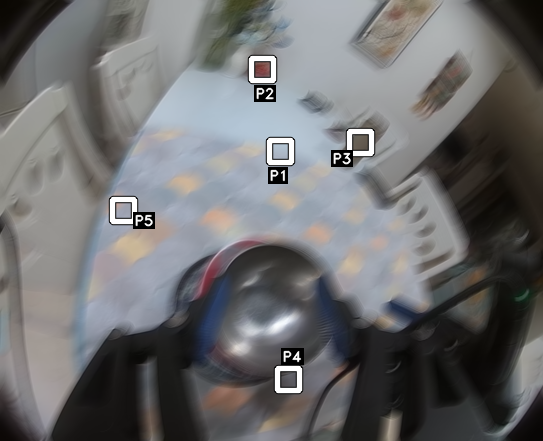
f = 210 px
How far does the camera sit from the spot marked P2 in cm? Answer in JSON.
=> {"value_cm": 72.9}
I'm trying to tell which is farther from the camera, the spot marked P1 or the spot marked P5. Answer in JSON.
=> {"value": "spot marked P1"}
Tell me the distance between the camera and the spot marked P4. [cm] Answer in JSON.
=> {"value_cm": 22.7}
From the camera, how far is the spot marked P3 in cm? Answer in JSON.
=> {"value_cm": 54.6}
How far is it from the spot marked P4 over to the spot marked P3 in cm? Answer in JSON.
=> {"value_cm": 61.1}
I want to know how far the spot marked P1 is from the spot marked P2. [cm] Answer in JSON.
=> {"value_cm": 57.1}
